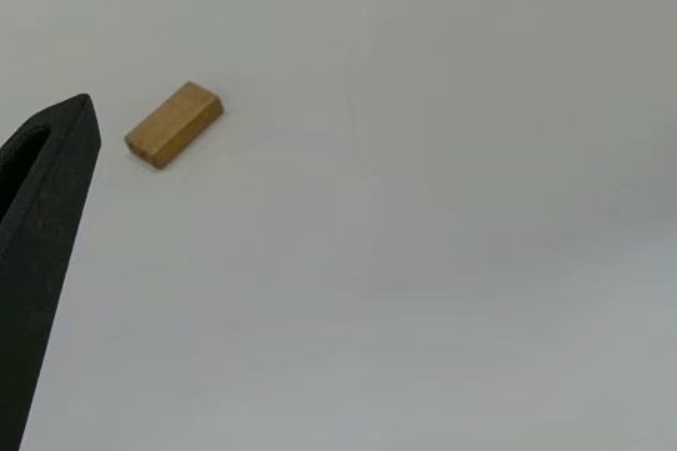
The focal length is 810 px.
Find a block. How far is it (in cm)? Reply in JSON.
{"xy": [194, 106], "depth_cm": 51.0}
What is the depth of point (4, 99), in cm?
56.6
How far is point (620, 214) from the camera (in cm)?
43.0
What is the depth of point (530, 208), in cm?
44.1
